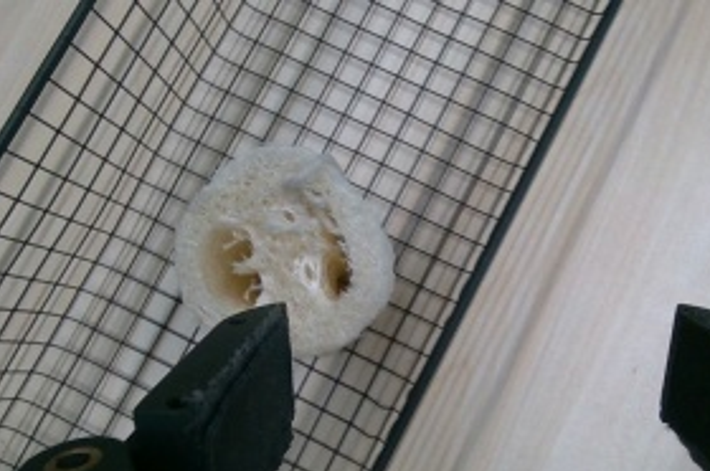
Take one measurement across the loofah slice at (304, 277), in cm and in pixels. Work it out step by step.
Physical size ≈ 6.0 cm
Endpoints: (210, 183), (360, 333)
Size in the image = sqrt((360 - 210)^2 + (333 - 183)^2) = 212 px
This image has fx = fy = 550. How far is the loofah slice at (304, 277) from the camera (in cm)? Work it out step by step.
Depth = focal length * physical size / size in the image = 550 * 6.0 / 212 = 15.6 cm
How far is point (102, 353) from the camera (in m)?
0.233
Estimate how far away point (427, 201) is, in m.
0.239
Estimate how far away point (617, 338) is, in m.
0.233
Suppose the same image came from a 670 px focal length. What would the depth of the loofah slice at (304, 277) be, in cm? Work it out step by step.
Depth = focal length * physical size / size in the image = 670 * 6.0 / 212 = 19.0 cm
